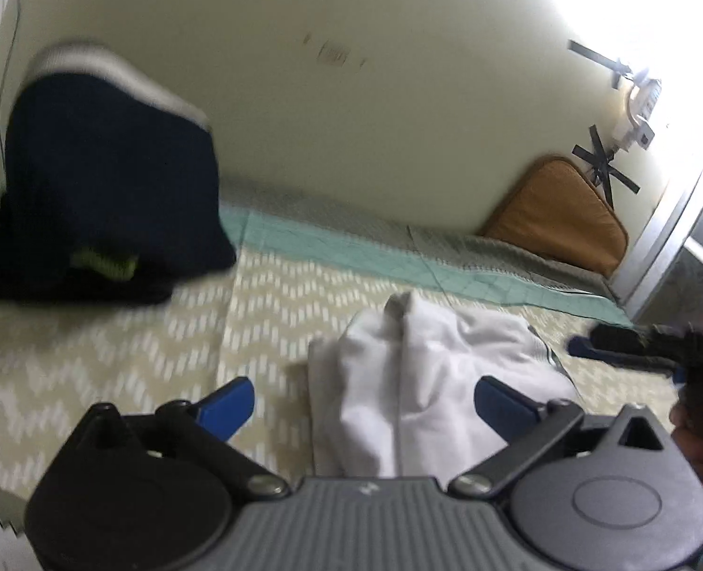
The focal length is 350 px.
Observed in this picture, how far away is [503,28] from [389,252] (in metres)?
0.366

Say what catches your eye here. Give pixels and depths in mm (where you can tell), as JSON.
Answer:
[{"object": "brown cushion", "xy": [558, 215], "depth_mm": 521}, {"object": "beige patterned bed cover", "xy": [124, 361], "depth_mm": 179}, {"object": "small white garment", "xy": [421, 375]}]

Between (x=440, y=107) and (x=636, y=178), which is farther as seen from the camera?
(x=636, y=178)

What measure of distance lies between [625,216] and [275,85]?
2.313 ft

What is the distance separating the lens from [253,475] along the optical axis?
0.212 ft

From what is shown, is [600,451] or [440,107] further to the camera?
[440,107]

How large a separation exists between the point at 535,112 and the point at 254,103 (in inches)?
16.10

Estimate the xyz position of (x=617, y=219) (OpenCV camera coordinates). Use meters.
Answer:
(0.531, -0.139, 0.548)

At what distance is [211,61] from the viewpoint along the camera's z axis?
13.72 inches

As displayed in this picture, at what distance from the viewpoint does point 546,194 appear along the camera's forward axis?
499 millimetres

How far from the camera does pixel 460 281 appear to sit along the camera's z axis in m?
0.422

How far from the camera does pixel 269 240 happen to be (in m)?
0.355

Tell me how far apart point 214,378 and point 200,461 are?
13.7cm

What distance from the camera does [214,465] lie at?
0.217 feet

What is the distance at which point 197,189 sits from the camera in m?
0.248

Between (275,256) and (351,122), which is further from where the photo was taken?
(351,122)

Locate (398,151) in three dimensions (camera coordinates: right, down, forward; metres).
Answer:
(0.064, -0.186, 0.460)

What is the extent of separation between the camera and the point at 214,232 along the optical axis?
268 millimetres
